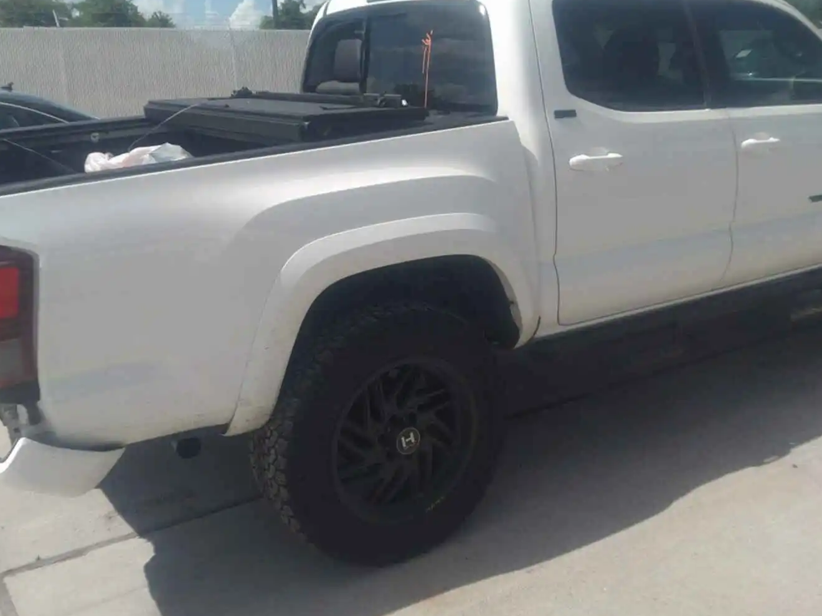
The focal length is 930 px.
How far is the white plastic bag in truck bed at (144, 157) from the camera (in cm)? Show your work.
Edges: (83, 164), (186, 150)
Physical size ~ 37.7 cm
Apparent size = sqrt((186 - 83)**2 + (164 - 150)**2) = 104 px
Depth = focal length * physical size / apparent size = 930 * 37.7 / 104 = 337.1 cm
